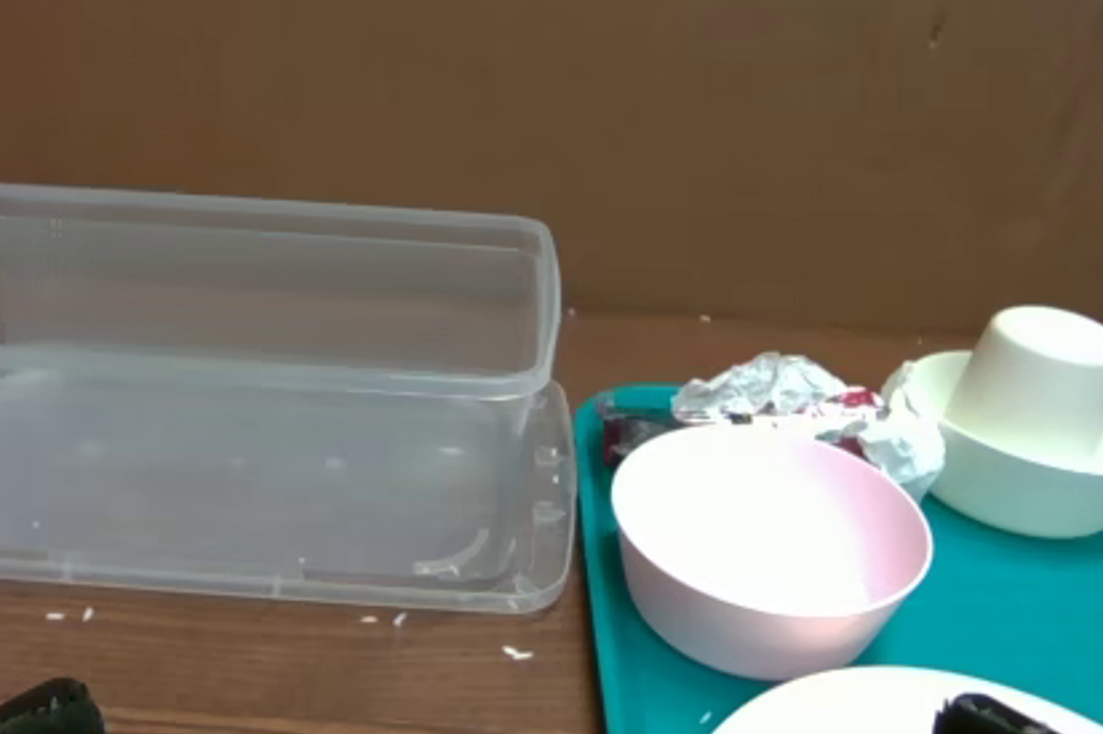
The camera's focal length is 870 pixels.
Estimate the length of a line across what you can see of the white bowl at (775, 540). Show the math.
Physical size ≈ 11.5 cm
Opposite edges: (623, 553), (930, 553)
Size in pixels = 930 - 623 = 307 px
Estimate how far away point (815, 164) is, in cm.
55.8
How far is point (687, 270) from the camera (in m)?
0.599
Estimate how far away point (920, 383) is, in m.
0.408
